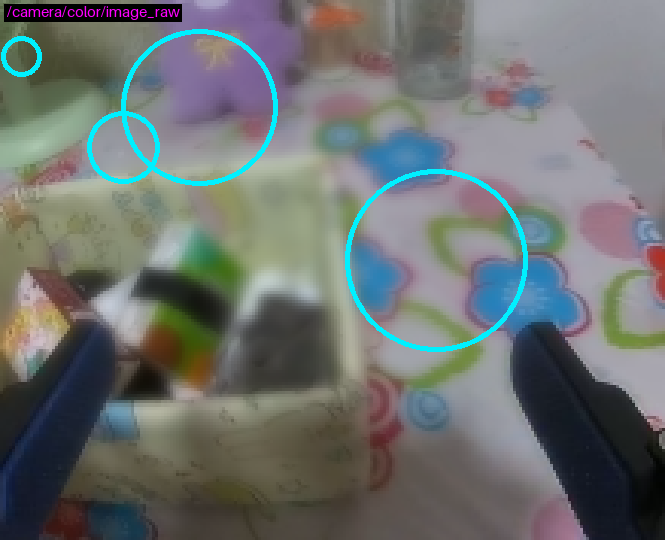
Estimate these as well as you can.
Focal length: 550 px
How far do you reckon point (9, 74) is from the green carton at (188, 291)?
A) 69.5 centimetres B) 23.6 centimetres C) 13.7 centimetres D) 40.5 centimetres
D) 40.5 centimetres

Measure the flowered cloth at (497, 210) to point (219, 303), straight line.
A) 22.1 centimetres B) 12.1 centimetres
A) 22.1 centimetres

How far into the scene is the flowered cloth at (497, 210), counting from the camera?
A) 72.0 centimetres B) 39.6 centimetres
B) 39.6 centimetres

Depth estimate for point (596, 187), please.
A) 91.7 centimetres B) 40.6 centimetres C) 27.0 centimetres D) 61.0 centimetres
B) 40.6 centimetres

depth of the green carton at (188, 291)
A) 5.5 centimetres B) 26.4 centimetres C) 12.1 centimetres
B) 26.4 centimetres

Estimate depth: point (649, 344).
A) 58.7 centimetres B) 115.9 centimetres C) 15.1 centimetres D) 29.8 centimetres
D) 29.8 centimetres

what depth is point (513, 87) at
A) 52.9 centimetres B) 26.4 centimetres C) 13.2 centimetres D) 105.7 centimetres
A) 52.9 centimetres

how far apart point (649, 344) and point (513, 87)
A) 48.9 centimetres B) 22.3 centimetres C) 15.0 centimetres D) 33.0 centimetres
D) 33.0 centimetres

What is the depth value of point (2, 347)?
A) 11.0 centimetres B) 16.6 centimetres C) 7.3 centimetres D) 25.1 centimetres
D) 25.1 centimetres

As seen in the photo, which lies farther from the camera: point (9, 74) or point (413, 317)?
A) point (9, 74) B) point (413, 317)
A) point (9, 74)

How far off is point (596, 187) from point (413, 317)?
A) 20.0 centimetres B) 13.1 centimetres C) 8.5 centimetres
A) 20.0 centimetres

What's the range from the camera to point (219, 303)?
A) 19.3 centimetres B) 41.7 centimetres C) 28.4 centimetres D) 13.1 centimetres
C) 28.4 centimetres

